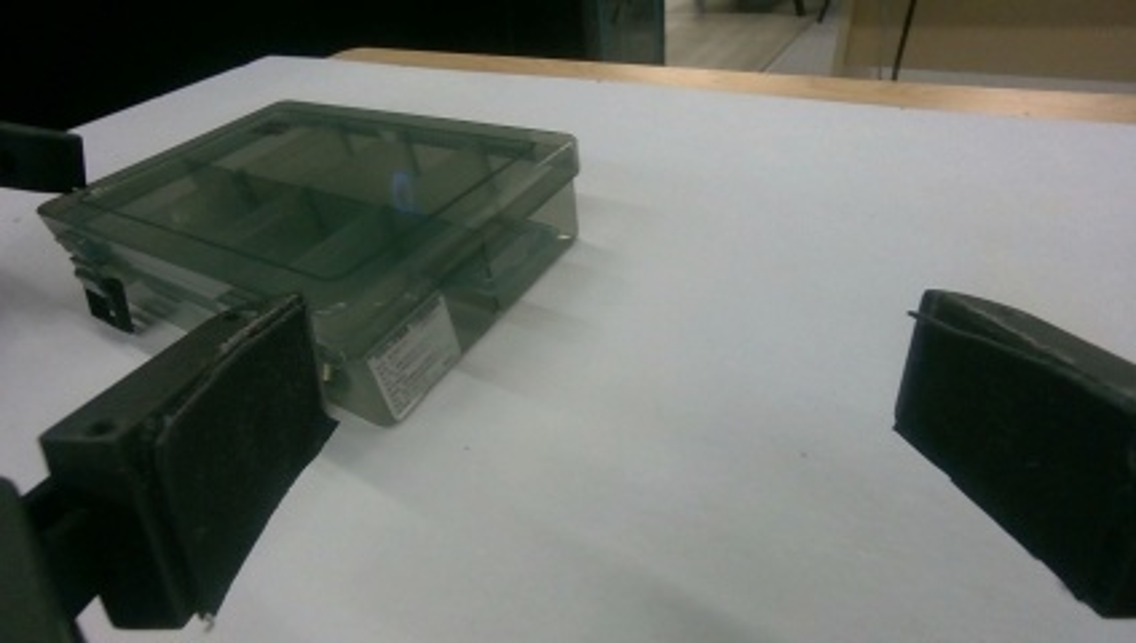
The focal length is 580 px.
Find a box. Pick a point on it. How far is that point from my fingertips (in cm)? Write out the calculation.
Where the fingertips would meet: pixel (612, 366), depth ~ 11.2 cm
Box: pixel (395, 215), depth ~ 21.7 cm
Ahead = object depth - fingertip depth = 21.7 - 11.2 = 10.5 cm
Right of the fingertips ~ -7.3 cm
Down from the fingertips ~ -4.8 cm
Distance = sqrt(ahead**2 + right**2 + down**2) = sqrt(10.5**2 + (-7.3)**2 + (-4.8)**2) = 13.7 cm
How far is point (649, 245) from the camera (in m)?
0.255
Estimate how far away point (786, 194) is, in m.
0.271
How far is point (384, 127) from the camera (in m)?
0.289
